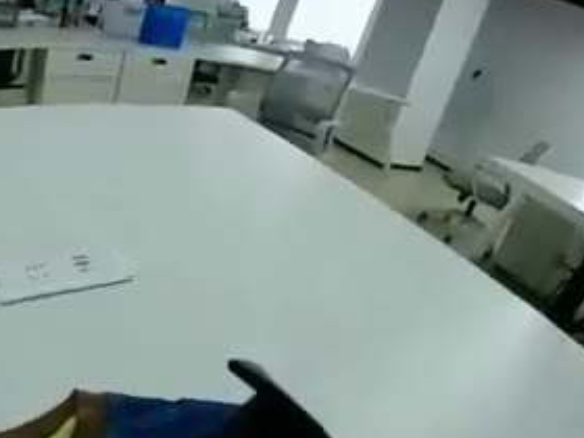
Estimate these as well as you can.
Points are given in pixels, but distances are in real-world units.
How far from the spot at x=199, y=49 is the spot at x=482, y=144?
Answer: 3.31 meters
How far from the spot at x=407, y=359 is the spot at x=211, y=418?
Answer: 0.18 meters
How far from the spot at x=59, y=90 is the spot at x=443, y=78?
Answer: 3.48 meters
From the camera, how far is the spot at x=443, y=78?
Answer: 4.09 meters
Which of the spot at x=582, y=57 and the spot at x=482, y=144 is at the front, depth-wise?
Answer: the spot at x=582, y=57
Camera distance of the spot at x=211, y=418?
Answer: 0.24 meters
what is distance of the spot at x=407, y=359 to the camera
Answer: 0.35 meters
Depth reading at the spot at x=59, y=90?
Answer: 1.92 meters
